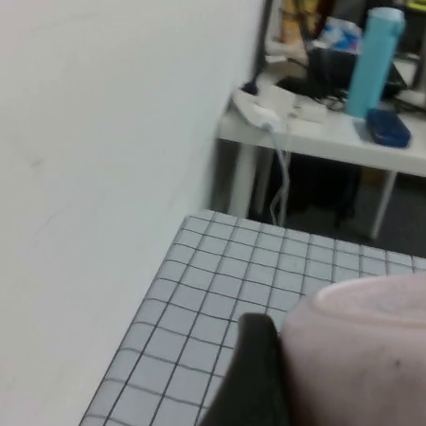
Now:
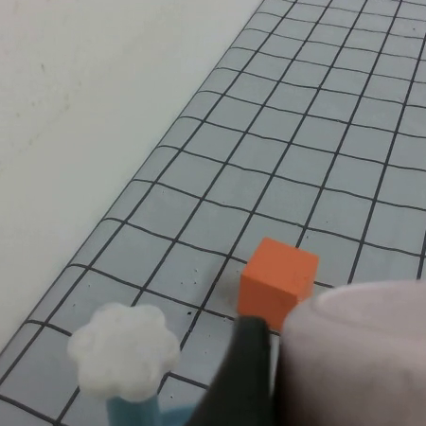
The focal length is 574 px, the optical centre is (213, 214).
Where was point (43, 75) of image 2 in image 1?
[49, 367]
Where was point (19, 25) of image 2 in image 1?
[44, 341]
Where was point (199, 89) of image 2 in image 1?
[134, 320]
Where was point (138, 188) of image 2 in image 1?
[92, 424]
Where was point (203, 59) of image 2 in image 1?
[139, 297]
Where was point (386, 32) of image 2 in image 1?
[276, 267]
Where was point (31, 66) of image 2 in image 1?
[45, 365]
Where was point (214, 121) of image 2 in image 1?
[150, 353]
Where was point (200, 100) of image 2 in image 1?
[136, 332]
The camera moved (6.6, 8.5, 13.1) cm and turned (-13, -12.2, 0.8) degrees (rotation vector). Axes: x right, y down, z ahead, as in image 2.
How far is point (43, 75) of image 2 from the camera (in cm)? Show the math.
Match in image 1: (49, 367)
Lens distortion: small
Corrected for the turn = (49, 367) rotated by (13, 12.2, -0.8) degrees = (180, 231)
Shift in y = 231 - 75 = 156 px
Pixels from centre = 231 - 214 = 17 px
Depth = (focal length · move down - pixels from centre · move ahead) / shift = (574 · 8.5 - 17 · 13.1) / 156 = (4879 - 222.7) / 156 = 4656.3 / 156 = 29.8 cm
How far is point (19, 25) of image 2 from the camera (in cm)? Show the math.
Match in image 1: (44, 341)
Lens distortion: small
Corrected for the turn = (44, 341) rotated by (13, 12.2, -0.8) degrees = (174, 207)
Shift in y = 207 - 25 = 182 px
Pixels from centre = 207 - 214 = -7 px
Depth = (focal length · move down - pixels from centre · move ahead) / shift = (574 · 8.5 - (-7) · 13.1) / 182 = (4879 - (-91.7)) / 182 = 4970.7 / 182 = 27.3 cm
